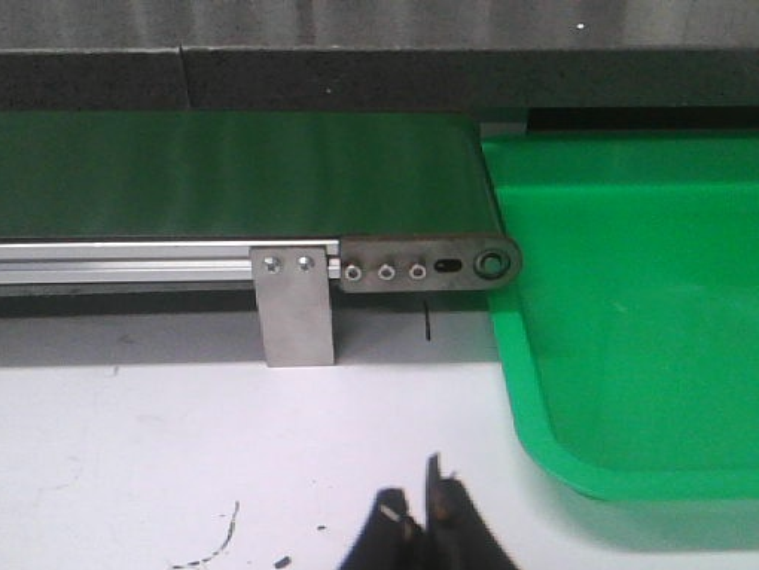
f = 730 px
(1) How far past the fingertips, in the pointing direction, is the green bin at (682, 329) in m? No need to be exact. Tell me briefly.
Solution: 0.27 m or so.
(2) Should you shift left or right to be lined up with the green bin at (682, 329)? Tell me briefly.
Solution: From what I can see, right.
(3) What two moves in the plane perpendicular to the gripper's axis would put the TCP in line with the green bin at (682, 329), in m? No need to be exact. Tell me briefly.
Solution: Go 0.14 m to the right and 0.06 m down.
